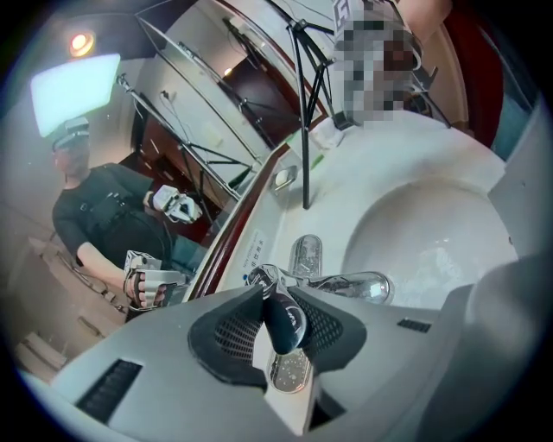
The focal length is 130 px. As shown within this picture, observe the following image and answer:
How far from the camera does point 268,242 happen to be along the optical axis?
0.995 feet

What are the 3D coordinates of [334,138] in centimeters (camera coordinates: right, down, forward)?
(25.8, -34.7, 47.9)

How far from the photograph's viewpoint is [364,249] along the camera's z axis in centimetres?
19.1

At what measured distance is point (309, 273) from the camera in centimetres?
21.0

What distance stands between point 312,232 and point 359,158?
28.8 cm

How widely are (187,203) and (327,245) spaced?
0.485 meters

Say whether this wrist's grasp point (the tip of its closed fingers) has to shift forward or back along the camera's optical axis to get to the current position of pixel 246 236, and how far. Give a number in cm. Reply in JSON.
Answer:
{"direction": "forward", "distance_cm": 14.7}

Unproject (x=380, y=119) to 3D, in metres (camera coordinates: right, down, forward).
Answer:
(0.480, -0.453, 0.405)

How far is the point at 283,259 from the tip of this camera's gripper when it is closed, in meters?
0.165

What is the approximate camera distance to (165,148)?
1121mm

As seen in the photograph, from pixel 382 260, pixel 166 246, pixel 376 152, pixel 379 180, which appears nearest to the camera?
pixel 382 260

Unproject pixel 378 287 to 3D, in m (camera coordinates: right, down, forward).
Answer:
(0.077, 0.051, 0.075)

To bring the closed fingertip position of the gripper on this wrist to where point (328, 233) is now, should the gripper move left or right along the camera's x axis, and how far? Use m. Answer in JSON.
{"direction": "right", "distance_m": 0.100}

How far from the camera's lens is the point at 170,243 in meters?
0.583

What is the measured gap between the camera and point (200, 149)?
552mm

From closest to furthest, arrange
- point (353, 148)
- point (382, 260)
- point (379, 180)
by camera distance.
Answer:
point (382, 260) < point (379, 180) < point (353, 148)

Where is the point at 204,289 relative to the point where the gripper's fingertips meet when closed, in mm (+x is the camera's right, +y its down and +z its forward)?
(-110, 50, 53)

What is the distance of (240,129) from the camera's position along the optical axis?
2.202ft

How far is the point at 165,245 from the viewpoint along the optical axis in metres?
0.554

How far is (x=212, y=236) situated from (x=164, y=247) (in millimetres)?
261

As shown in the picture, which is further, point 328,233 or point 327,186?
point 327,186

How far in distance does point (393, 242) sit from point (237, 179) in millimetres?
924

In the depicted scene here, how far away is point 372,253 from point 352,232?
52 millimetres

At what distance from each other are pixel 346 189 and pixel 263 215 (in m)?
0.217

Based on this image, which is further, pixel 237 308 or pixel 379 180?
pixel 379 180

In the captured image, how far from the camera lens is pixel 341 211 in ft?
0.858

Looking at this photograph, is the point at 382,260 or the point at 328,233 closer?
the point at 382,260
